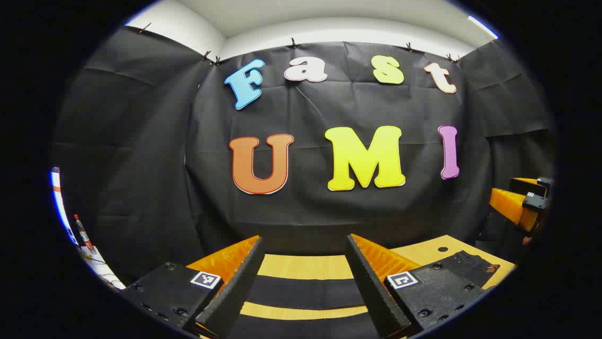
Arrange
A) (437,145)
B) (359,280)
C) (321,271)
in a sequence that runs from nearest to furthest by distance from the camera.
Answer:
(359,280), (321,271), (437,145)

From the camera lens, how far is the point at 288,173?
689 millimetres

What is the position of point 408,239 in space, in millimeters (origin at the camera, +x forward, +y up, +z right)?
(601, -369, 491)

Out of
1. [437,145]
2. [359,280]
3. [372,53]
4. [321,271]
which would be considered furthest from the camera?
[372,53]

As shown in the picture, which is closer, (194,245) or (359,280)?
(359,280)

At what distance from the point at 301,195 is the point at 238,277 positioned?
1.952 ft

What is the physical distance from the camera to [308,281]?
41.8 centimetres

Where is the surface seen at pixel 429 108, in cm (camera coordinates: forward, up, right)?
(61.3, 35.1, 63.5)

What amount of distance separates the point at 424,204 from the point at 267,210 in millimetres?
692

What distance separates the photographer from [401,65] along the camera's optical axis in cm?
67.6

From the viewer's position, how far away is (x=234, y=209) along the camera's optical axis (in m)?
0.70

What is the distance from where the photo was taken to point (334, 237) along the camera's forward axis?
0.64 m

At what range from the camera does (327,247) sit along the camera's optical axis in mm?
642

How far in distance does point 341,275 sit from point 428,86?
3.560 feet

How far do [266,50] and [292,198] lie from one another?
1011 millimetres

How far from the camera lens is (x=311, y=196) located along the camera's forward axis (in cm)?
65.9

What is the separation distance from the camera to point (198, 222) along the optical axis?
69.9 centimetres

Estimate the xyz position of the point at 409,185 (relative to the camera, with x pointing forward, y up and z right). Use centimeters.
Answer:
(61.9, -7.8, 46.7)

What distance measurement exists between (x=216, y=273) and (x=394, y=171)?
718 mm

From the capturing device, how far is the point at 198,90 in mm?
769

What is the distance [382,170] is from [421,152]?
22.3cm

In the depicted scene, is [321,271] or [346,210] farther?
[346,210]

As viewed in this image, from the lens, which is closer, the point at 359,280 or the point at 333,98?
the point at 359,280
